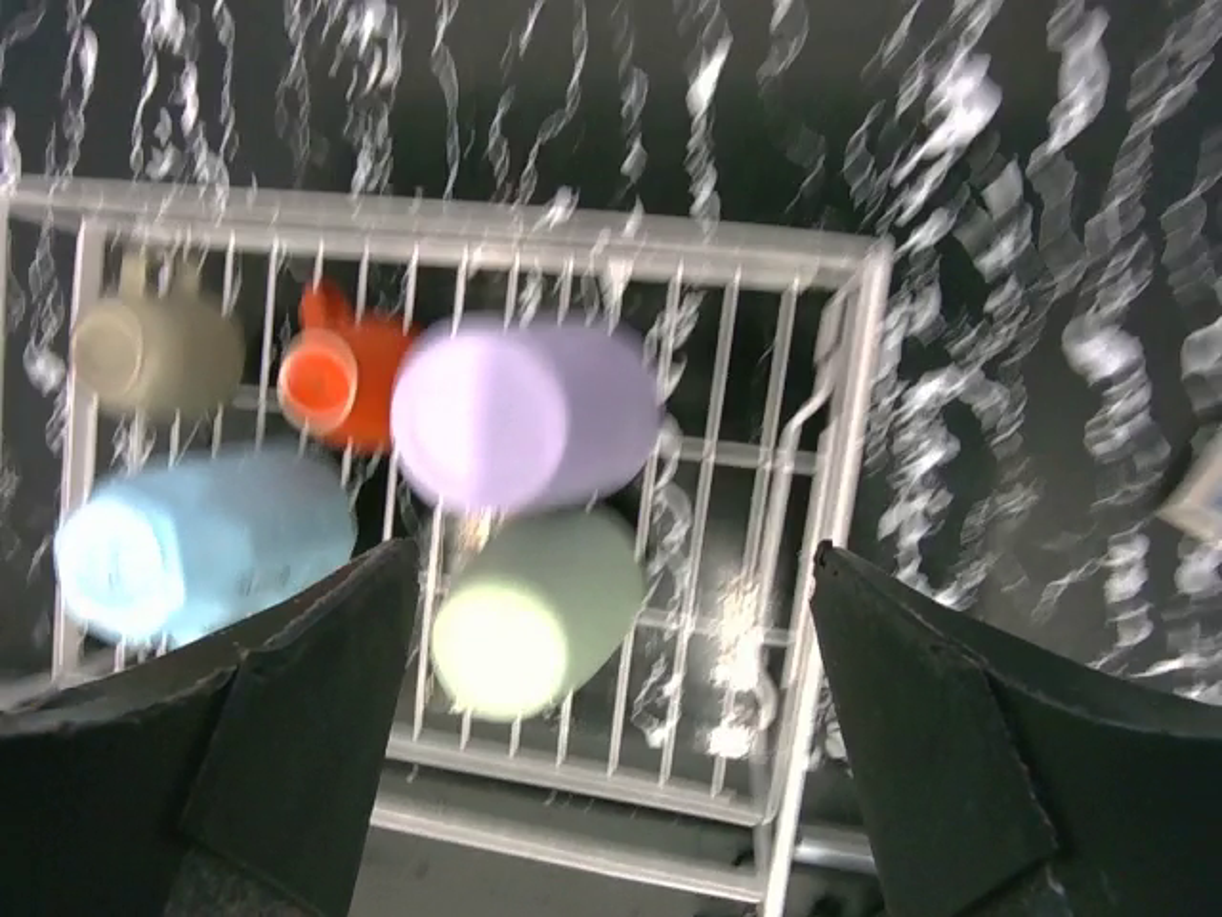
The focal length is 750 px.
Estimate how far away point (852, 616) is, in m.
0.13
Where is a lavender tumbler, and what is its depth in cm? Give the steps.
Position in the image: (537, 415)
Endpoints: (526, 327), (526, 509)
Apparent span = 509 − 327 = 182 px
Physical span ≈ 5.9 cm
Distance = focal length × physical span / apparent span = 750 × 5.9 / 182 = 24.3 cm
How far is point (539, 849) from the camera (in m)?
0.32
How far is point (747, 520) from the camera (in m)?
0.40
